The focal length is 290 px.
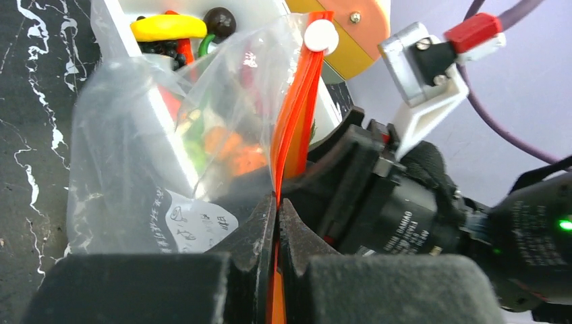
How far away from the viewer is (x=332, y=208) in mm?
159

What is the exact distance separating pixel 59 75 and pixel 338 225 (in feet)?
1.440

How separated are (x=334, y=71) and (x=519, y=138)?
434mm

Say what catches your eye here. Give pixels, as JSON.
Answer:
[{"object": "white slider", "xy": [319, 35]}, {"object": "zipper", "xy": [297, 101]}, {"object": "zip-top bag", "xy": [135, 148]}]

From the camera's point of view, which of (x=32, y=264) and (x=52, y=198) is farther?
(x=52, y=198)

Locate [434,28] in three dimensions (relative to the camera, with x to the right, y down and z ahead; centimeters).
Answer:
(38.0, -33.9, 71.6)

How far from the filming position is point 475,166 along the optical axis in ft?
2.318

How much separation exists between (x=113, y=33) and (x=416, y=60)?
1.103 feet

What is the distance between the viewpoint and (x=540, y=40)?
23.06 inches

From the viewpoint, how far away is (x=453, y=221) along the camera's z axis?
0.546 ft

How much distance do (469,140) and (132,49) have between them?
2.418ft

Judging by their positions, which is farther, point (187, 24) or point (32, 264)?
point (187, 24)

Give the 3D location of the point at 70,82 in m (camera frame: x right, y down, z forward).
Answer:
(-0.294, -0.116, 0.403)

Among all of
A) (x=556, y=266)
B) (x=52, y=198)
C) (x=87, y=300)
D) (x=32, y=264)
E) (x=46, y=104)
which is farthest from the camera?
(x=46, y=104)

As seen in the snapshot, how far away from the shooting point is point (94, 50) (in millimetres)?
436

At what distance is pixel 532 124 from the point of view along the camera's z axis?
2.026 feet

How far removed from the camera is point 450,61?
0.143 meters

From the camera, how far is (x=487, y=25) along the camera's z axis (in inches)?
5.06
